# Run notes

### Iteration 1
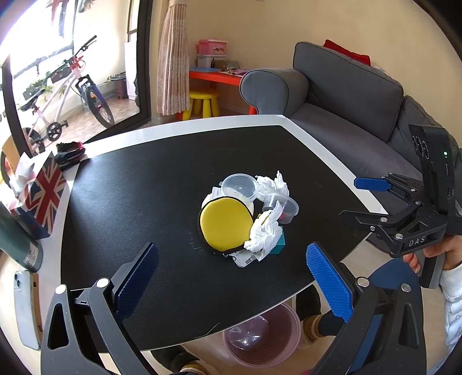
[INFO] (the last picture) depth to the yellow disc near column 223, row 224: 23 cm.

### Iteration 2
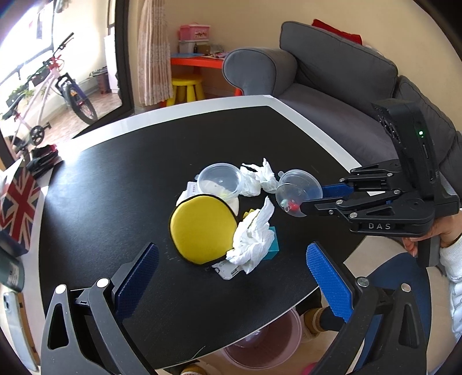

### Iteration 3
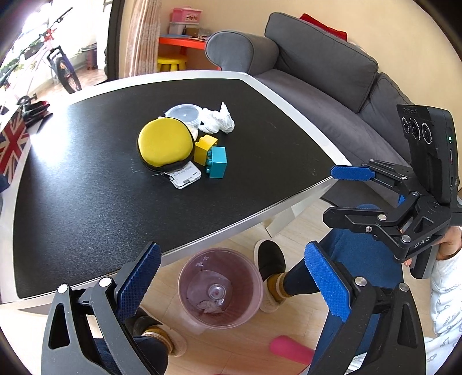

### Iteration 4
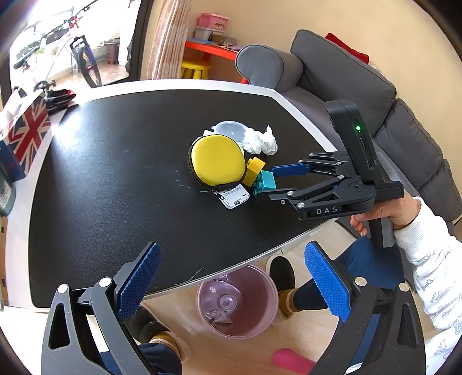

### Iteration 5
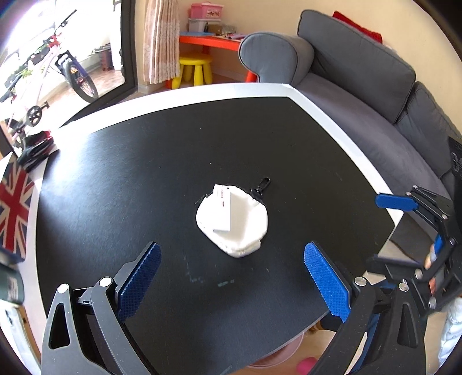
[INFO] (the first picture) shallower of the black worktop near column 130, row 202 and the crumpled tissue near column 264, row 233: The crumpled tissue.
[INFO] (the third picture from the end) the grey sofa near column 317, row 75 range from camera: 83 cm.

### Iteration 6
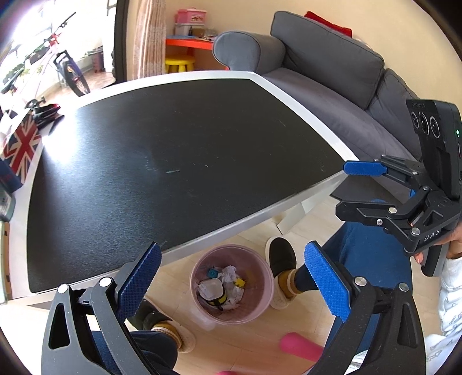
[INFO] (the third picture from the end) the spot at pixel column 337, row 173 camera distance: 18 cm.
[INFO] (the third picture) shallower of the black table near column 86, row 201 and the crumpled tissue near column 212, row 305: The black table.
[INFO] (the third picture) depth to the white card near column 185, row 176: 22 cm.
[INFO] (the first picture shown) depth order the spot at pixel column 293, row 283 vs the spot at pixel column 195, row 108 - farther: The spot at pixel column 195, row 108.
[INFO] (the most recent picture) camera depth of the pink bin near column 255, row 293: 48 cm.
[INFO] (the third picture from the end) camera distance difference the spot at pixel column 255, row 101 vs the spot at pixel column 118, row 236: 31 cm.
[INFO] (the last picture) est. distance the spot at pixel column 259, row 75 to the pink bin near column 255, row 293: 84 cm.
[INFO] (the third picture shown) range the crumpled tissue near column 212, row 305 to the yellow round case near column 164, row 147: 52 cm.
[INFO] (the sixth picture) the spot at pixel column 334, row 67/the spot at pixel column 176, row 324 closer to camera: The spot at pixel column 176, row 324.
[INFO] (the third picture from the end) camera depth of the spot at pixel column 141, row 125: 28 cm.
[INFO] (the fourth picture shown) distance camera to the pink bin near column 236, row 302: 54 cm.
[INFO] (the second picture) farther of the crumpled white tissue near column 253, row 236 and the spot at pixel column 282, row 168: The spot at pixel column 282, row 168.
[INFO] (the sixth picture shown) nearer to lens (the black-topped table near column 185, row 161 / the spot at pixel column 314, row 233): The black-topped table near column 185, row 161.
